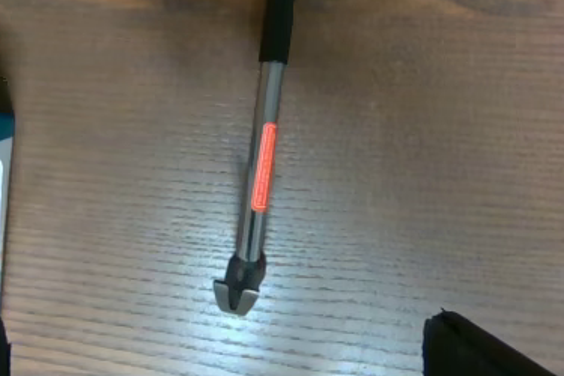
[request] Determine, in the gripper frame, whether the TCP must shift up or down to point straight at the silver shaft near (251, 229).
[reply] down
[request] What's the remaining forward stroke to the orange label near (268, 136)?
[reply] 11.2 centimetres
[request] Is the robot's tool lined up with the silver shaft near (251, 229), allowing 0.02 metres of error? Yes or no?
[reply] no
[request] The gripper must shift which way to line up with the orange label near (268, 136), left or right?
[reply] right
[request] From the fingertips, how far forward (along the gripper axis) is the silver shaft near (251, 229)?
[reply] 9.5 centimetres
